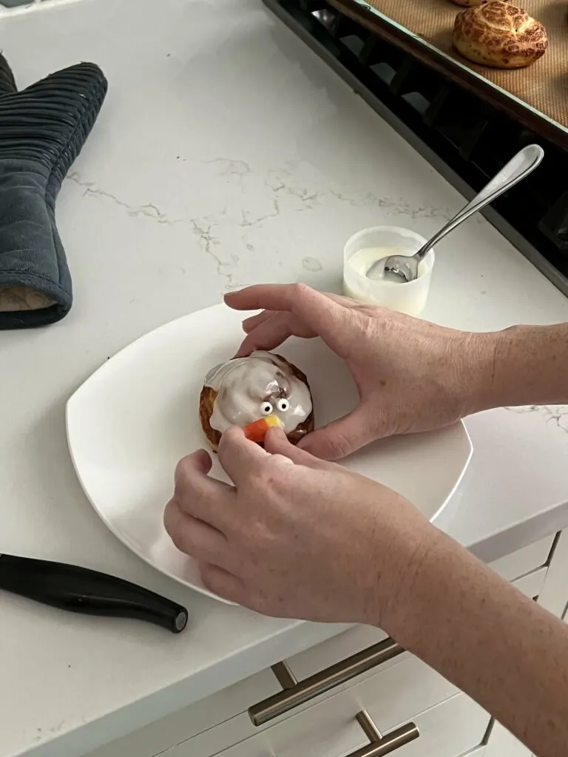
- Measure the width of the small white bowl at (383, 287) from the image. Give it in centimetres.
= 7.2
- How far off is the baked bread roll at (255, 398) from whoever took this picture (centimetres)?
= 75.3
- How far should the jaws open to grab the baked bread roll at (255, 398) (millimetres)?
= 71
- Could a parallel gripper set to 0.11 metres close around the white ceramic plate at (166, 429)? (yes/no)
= no
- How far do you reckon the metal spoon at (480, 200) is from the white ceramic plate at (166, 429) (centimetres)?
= 29.2
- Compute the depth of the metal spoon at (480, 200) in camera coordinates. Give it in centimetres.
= 87.3
